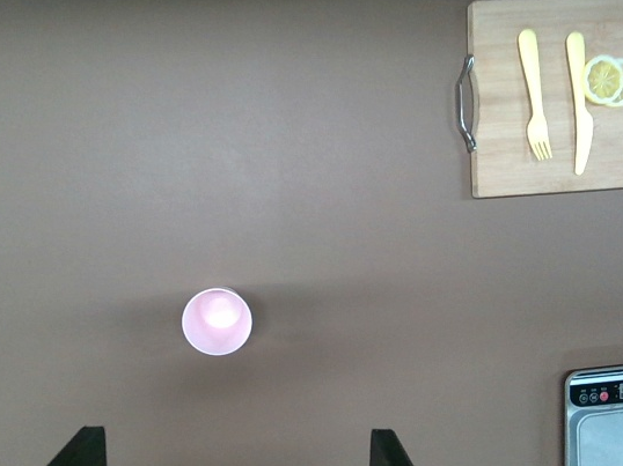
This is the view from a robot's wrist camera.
To reach the pink cup, the hand has to go left.
